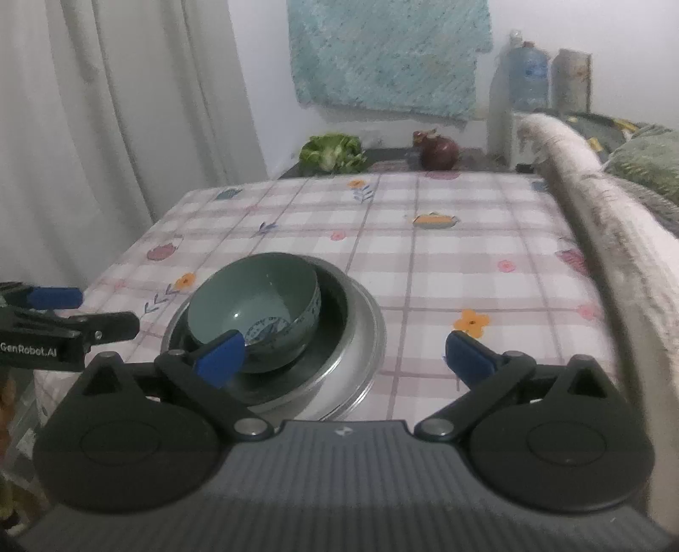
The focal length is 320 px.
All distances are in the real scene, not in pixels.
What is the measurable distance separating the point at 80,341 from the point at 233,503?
0.477ft

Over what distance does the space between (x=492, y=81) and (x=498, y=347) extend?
6.596 ft

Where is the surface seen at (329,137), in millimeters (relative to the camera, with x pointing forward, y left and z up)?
(756, 44, 311)

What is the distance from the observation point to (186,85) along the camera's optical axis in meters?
1.42

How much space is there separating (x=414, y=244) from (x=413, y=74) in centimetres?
184.1

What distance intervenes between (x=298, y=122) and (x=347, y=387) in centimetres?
224.3

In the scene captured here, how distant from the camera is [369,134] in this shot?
210.7 cm

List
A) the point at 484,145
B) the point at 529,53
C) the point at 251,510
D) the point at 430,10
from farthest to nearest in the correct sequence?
the point at 484,145 → the point at 430,10 → the point at 529,53 → the point at 251,510

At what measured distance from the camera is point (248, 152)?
5.839ft

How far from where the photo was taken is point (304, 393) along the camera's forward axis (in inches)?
7.14

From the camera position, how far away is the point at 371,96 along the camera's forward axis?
1.91m

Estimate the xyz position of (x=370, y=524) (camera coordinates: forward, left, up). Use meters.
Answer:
(0.033, -0.003, -0.038)

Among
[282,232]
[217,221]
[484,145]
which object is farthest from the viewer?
[484,145]

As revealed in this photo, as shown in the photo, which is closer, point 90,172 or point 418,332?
point 418,332

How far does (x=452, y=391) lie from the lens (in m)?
0.22

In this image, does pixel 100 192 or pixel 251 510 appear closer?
pixel 251 510

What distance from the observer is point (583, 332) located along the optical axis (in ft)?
0.77

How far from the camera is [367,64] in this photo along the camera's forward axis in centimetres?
178.9

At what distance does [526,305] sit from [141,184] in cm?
160.2

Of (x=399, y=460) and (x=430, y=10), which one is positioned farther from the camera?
(x=430, y=10)

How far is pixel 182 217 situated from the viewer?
588 millimetres

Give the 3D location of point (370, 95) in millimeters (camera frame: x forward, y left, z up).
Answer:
(1908, -161, 1108)

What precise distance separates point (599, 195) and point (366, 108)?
1935 millimetres
